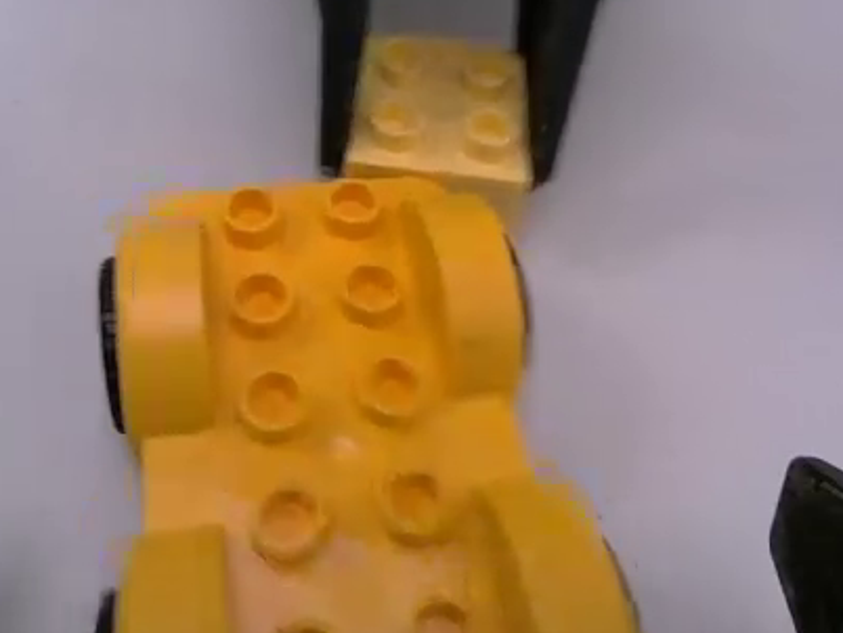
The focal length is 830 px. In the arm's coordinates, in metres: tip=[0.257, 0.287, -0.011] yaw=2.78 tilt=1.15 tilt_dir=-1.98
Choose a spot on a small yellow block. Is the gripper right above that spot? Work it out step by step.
Small yellow block: at (439, 116)
Where the gripper would land: (368, 535)
Error right in the picture ≈ 0.013 m
Error up in the picture ≈ 0.074 m
Picture right, in the arm's axes = (cos(yaw), sin(yaw)) = (cos(2.78), sin(2.78)) = (-0.935, 0.354)
Picture up, in the arm's axes = (-sin(yaw), cos(yaw)) = (-0.354, -0.935)
Move = error right × picture right + error up × picture up = 0.013 × (-0.935, 0.354) + 0.074 × (-0.354, -0.935) = (-0.038, -0.065) m
New position = tip + move = (0.257, 0.287) + (-0.038, -0.065) = (0.219, 0.222) m
Distance to move = √((-0.038)² + (-0.065)²) = 0.075 m
Lined up (within 0.02 m)? 0.075 ≥ 0.02, so no
